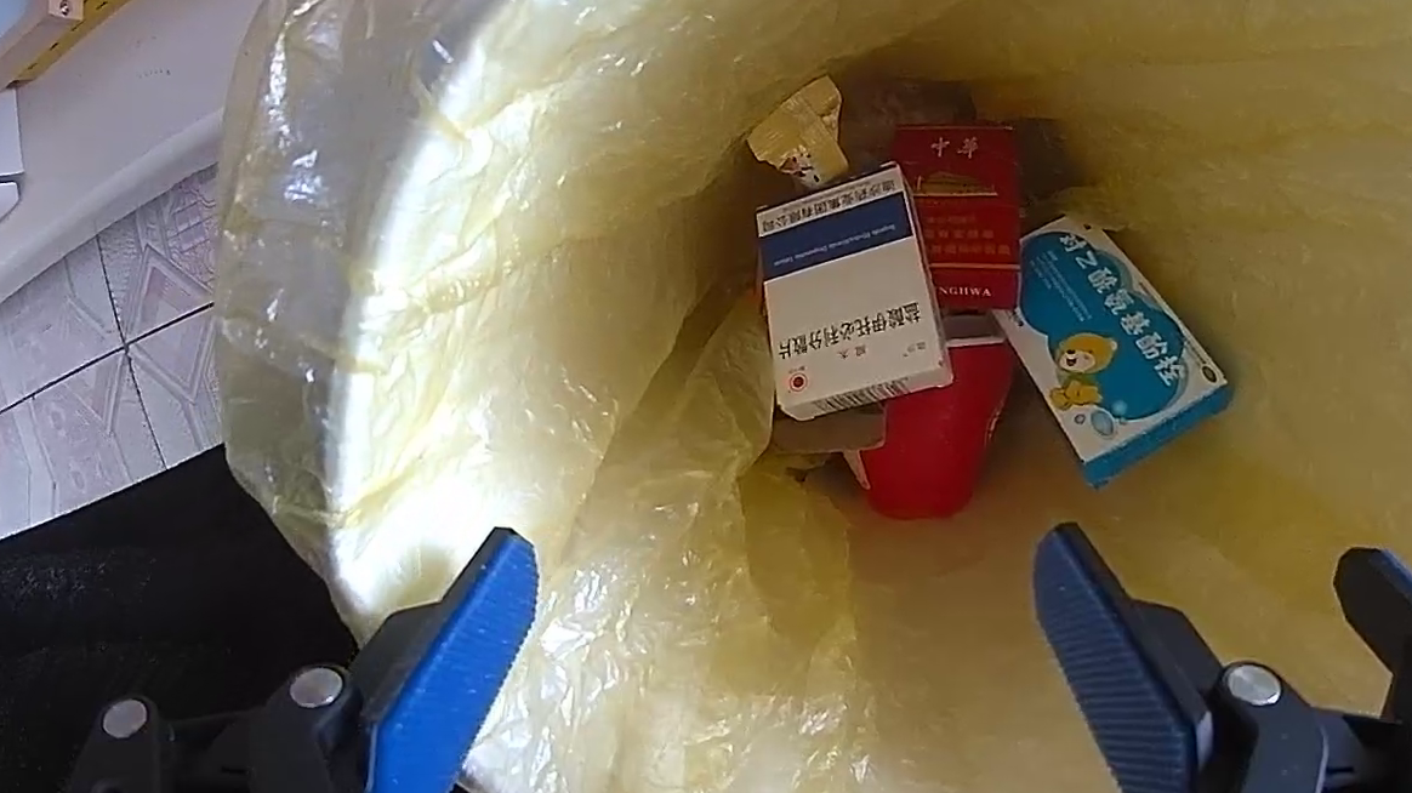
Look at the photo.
lens-to-bin at (781, 731) distance = 6in.
lens-to-red pack at (963, 184) distance = 11in.
lens-to-blue-and-white box at (849, 294) distance = 10in.
